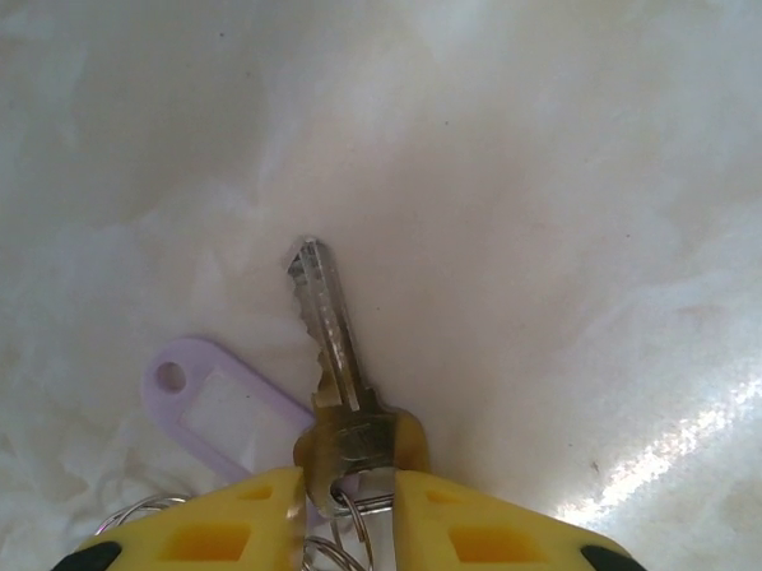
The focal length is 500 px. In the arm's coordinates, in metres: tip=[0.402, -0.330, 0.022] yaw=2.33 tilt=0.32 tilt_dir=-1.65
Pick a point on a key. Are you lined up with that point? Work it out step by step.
Key: at (335, 346)
Going straight down, the gripper lands at: (352, 485)
Offset right in the picture ≈ -0.004 m
Offset up in the picture ≈ 0.027 m
Picture right, in the arm's axes = (cos(yaw), sin(yaw)) = (cos(2.33), sin(2.33)) = (-0.688, 0.725)
Picture up, in the arm's axes = (-sin(yaw), cos(yaw)) = (-0.725, -0.688)
Move = offset right × picture right + offset up × picture up = -0.004 × (-0.688, 0.725) + 0.027 × (-0.725, -0.688) = (-0.017, -0.021) m
Target = tip + move = (0.402, -0.330) + (-0.017, -0.021) = (0.385, -0.351) m
Length of the move = √((-0.017)² + (-0.021)²) = 0.027 m
Lined up (within 0.02 m)? 0.027 ≥ 0.02, so no
